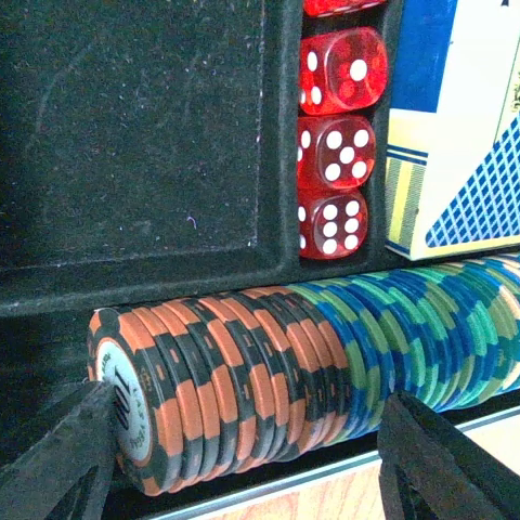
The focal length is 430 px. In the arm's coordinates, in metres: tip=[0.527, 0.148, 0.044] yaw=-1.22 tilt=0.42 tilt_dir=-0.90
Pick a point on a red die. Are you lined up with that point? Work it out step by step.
Red die: pixel (343, 65)
Where the gripper would land: (252, 402)
Error right in the image ~ 0.028 m
Error up in the image ~ 0.071 m
Image right, in the arm's axes = (cos(yaw), sin(yaw)) = (cos(-1.22), sin(-1.22)) = (0.344, -0.939)
Image up, in the arm's axes = (-sin(yaw), cos(yaw)) = (0.939, 0.344)
Move = error right * image right + error up * image up = 0.028 * (0.344, -0.939) + 0.071 * (0.939, 0.344) = (0.076, -0.002) m
New position = tip + move = (0.527, 0.148) + (0.076, -0.002) = (0.603, 0.146) m
Length of the move = sqrt(0.076**2 + (-0.002)**2) = 0.076 m
Lined up (within 0.02 m)? 0.076 >= 0.02, so no
